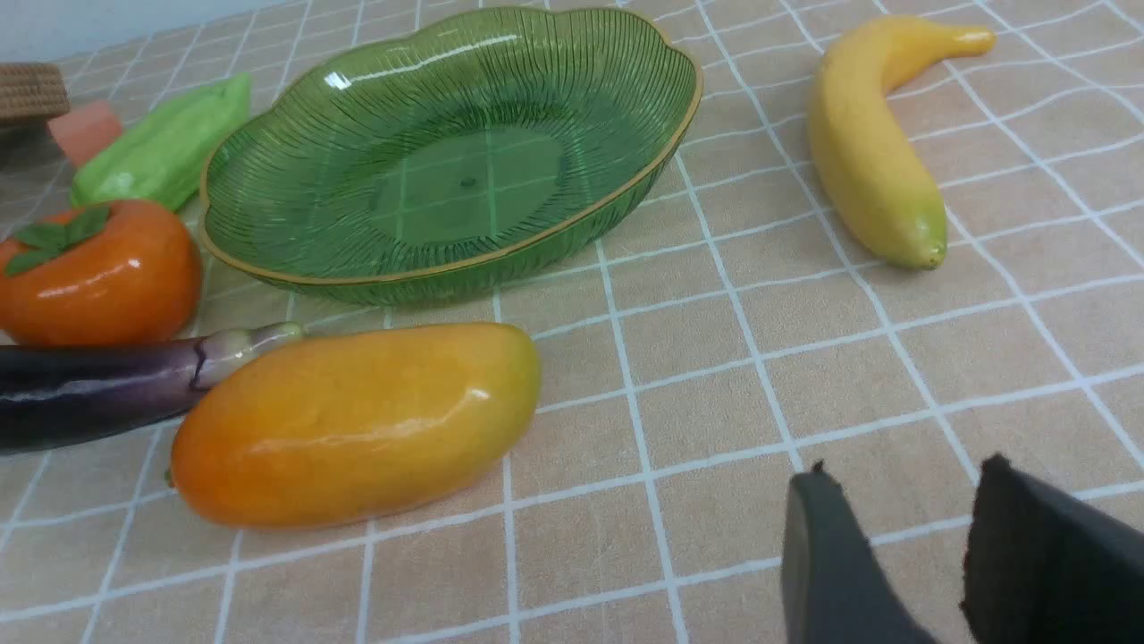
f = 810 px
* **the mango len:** 11.7 cm
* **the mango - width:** 6.0 cm
